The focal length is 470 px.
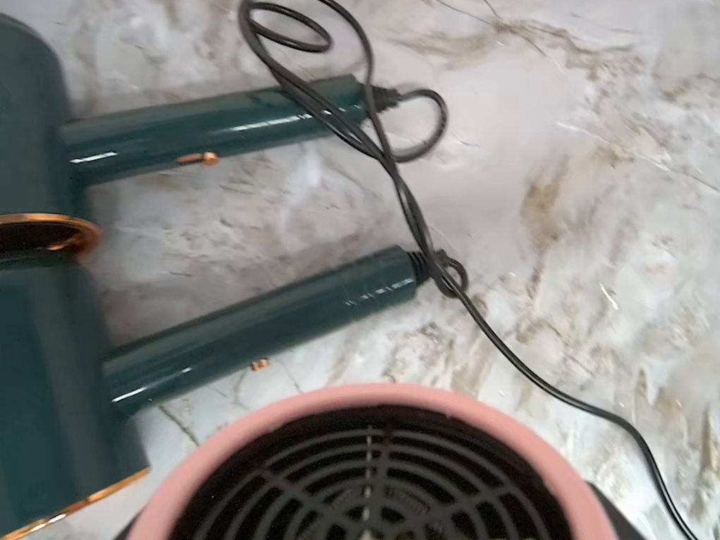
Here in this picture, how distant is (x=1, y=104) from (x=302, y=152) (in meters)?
0.154

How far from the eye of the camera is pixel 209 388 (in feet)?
0.912

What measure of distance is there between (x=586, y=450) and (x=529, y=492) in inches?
10.13

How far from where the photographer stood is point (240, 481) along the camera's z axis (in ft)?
0.267

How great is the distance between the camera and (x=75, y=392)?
219 millimetres

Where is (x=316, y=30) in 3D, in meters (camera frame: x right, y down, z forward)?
(-0.029, -0.152, 0.313)

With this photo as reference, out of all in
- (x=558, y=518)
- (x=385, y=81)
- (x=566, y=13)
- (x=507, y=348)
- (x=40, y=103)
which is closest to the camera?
(x=558, y=518)

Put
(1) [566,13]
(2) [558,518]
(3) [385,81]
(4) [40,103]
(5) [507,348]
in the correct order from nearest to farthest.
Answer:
(2) [558,518] < (4) [40,103] < (5) [507,348] < (3) [385,81] < (1) [566,13]

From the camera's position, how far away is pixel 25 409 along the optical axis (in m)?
0.208

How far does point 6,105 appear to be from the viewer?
229mm

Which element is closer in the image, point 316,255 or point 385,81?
point 316,255

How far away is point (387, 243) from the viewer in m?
0.301

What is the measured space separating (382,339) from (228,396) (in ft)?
0.307

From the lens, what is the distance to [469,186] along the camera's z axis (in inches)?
12.32

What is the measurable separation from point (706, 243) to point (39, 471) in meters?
0.406

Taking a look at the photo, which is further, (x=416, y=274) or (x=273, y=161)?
(x=273, y=161)

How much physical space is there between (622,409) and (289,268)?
0.741ft

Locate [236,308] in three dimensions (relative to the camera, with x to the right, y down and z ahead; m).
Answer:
(-0.064, 0.019, 0.252)

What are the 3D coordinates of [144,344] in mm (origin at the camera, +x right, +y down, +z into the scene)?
(-105, 34, 240)

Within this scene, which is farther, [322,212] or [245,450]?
[322,212]

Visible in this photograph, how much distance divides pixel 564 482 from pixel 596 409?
0.260 m

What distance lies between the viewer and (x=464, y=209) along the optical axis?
0.310m

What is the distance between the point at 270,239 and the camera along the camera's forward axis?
0.294m
